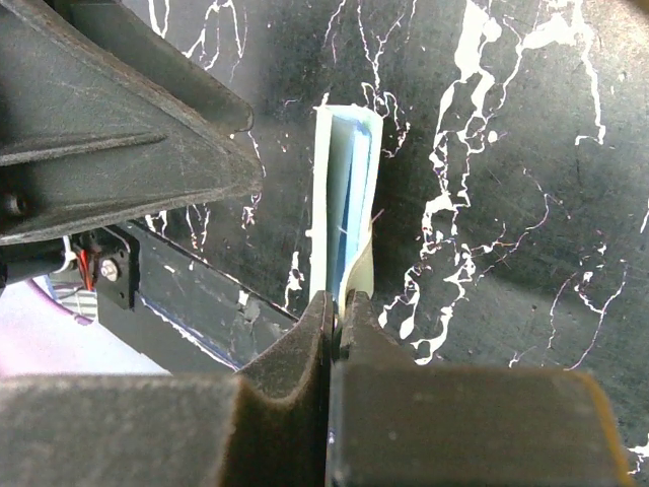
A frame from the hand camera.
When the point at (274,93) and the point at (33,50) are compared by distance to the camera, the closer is the point at (33,50).
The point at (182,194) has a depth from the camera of 0.149 metres.
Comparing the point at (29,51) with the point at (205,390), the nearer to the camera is the point at (205,390).
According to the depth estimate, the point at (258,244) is 0.289 metres from the camera.
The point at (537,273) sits 0.191 metres from the camera.
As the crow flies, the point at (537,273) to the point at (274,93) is 0.169 metres.
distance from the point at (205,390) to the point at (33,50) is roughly 0.128 metres
